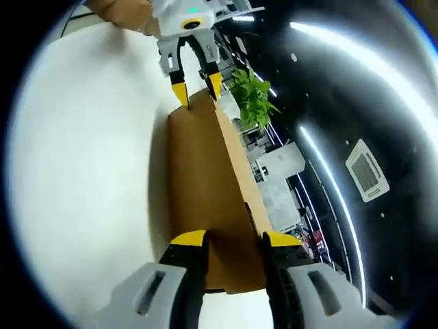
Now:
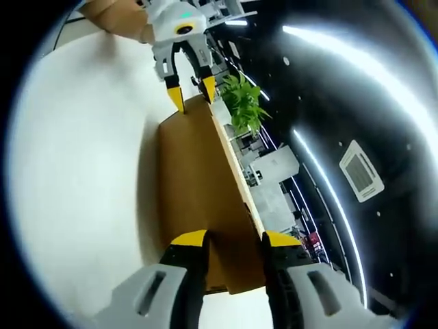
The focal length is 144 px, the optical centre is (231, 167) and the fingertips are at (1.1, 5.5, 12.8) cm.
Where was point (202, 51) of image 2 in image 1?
[209, 47]
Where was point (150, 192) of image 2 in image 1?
[161, 186]
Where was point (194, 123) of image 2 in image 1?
[199, 118]
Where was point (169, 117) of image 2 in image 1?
[176, 110]
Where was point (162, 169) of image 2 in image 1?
[173, 161]
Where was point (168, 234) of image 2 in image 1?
[179, 230]
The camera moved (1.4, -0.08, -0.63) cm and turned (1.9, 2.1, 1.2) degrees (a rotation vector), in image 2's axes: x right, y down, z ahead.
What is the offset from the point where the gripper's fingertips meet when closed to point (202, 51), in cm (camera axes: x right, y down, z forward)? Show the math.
In image 1: (209, 47)
Lens distortion: too large to triangulate
Depth by eye ≈ 17.7 cm
Right of the camera ≈ -4.8 cm
Down from the camera ≈ -19.0 cm
Offset = (right, down, depth) − fingertips = (-4.8, -19.0, 17.7) − (1.1, 5.5, 12.8) = (-5.9, -24.5, 4.9) cm
If I closed now, would that point be between the fingertips? no
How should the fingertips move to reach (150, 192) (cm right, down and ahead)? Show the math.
In image 1: (161, 186)
Lens distortion: too large to triangulate
Depth by eye ≈ 16.8 cm
Right of the camera ≈ -10.8 cm
Down from the camera ≈ 3.4 cm
Offset = (right, down, depth) − fingertips = (-10.8, 3.4, 16.8) − (1.1, 5.5, 12.8) = (-11.9, -2.1, 4.0) cm
If I closed now, would that point be between the fingertips? no
